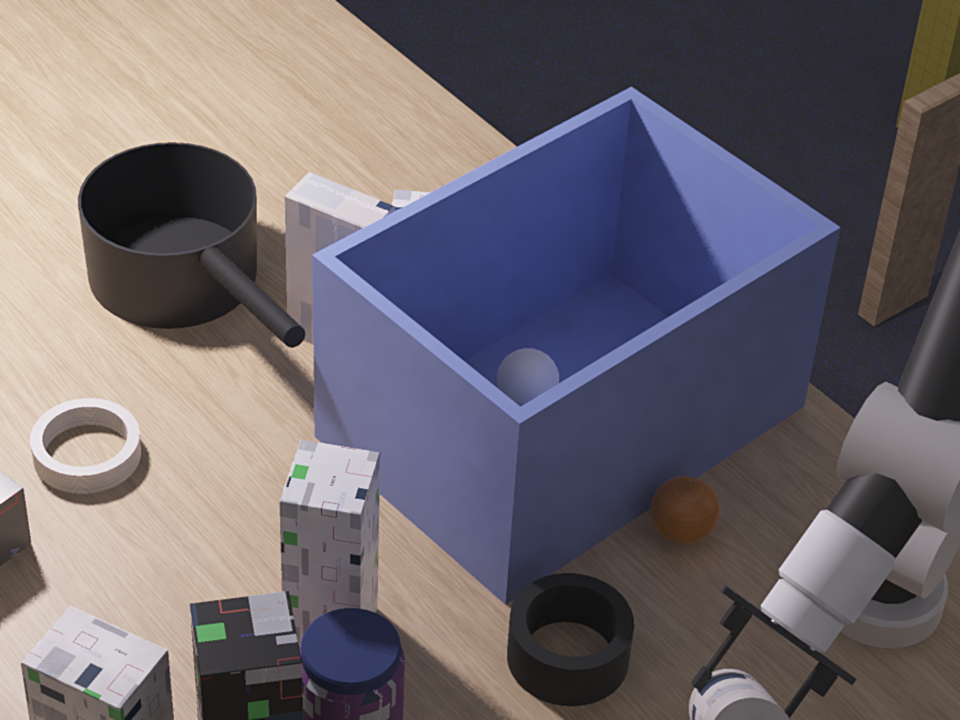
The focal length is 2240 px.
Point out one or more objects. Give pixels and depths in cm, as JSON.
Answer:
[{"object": "ball", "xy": [526, 375], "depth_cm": 200.3}, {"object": "box", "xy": [330, 531], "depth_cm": 174.3}]

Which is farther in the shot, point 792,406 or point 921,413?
point 792,406

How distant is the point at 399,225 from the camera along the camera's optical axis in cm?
193.7

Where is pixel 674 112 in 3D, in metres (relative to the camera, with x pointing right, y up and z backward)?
(0.332, 0.423, -3.829)

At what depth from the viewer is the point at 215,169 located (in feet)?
7.242

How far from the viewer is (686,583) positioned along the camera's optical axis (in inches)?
76.39

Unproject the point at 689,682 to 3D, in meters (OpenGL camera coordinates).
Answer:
(0.174, -0.268, -1.862)

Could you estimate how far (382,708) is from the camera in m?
1.723

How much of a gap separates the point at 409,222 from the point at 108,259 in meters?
0.329

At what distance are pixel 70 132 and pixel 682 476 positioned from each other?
2.627ft

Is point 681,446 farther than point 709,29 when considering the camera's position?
No

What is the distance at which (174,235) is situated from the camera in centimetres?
223.8

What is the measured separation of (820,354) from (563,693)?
5.460 ft

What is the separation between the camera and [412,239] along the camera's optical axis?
1.962 metres

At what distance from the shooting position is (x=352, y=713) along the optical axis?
5.621 ft

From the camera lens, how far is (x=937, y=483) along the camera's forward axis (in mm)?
1608

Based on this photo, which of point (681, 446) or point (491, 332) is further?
point (491, 332)

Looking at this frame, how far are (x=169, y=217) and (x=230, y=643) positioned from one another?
0.763 m
